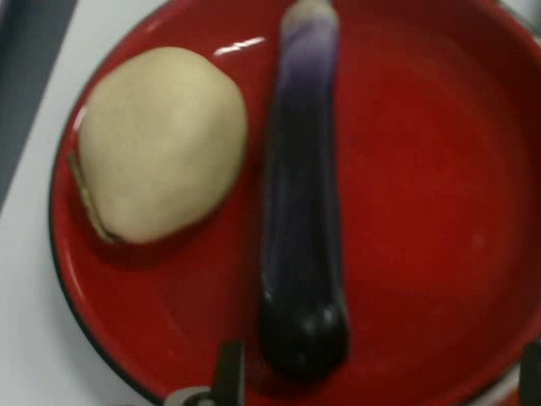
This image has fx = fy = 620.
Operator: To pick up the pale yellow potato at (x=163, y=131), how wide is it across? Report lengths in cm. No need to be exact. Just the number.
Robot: 7
